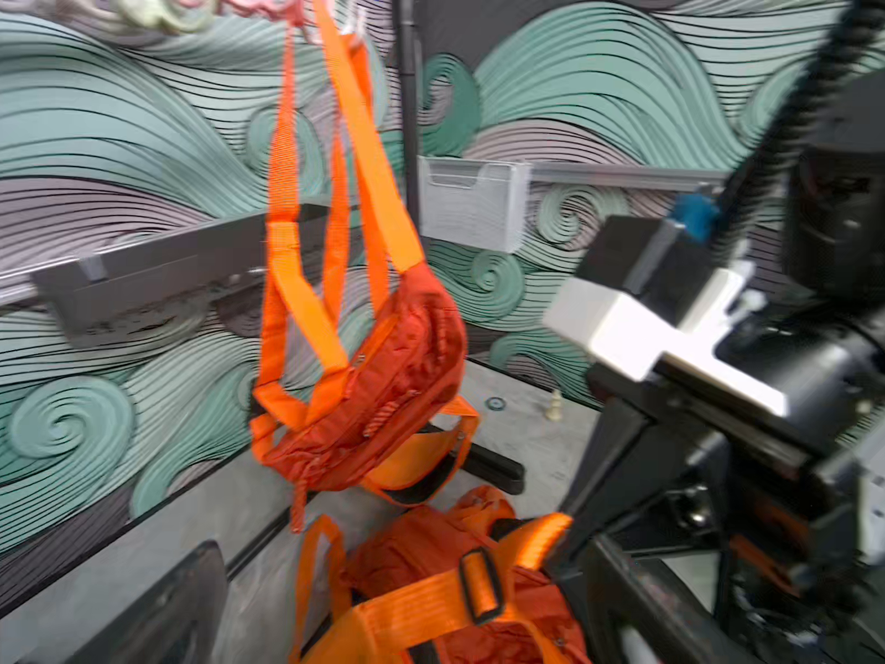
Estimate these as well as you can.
Query: What distance along the pointing axis separates the jaws from the orange strap at 418,612?
Result: Roughly 0.062 m
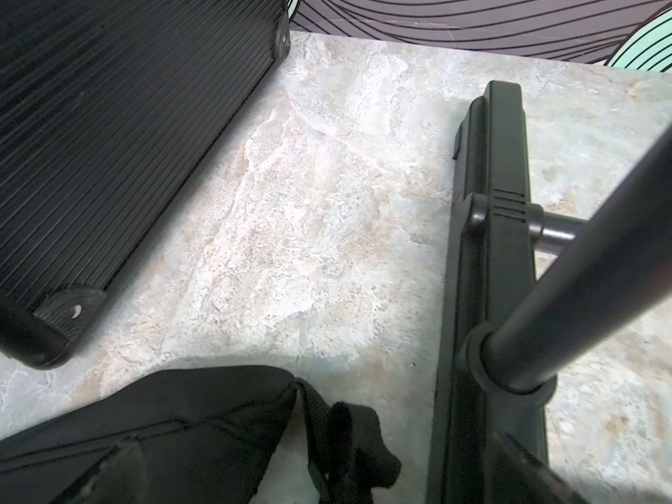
Query: What distance along the pointing axis separates the jaws from the strap at 353,465?
Result: Roughly 0.020 m
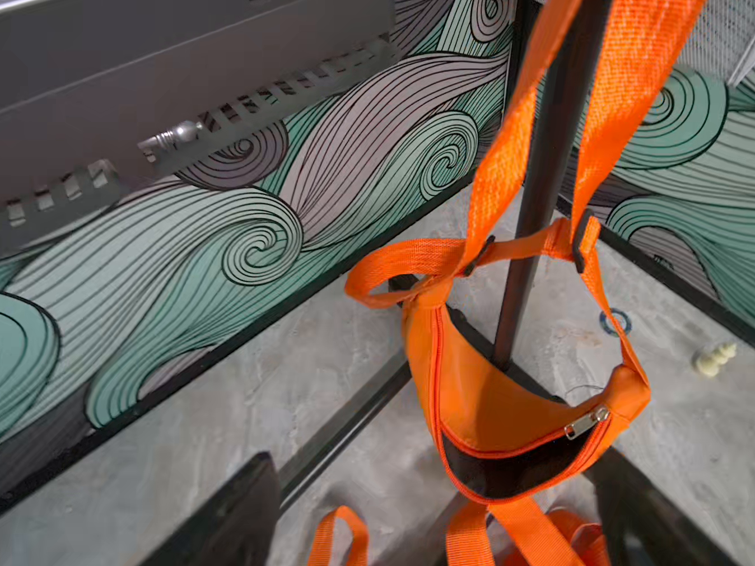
Query: What distance along the pointing axis separates the jaws from the strap at 324,538?
Result: Roughly 0.151 m
